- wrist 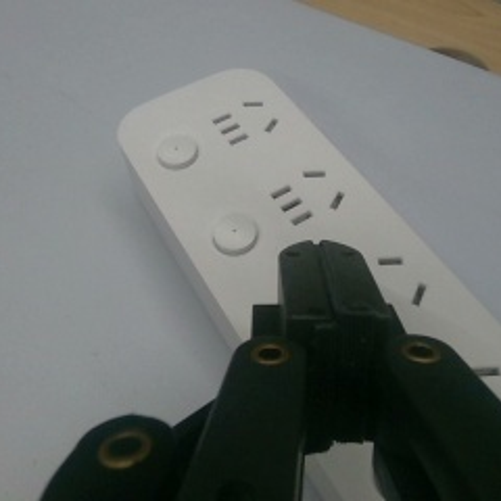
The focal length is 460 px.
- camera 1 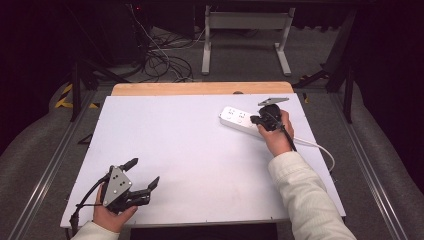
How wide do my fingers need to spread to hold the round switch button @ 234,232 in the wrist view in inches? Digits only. 0.6
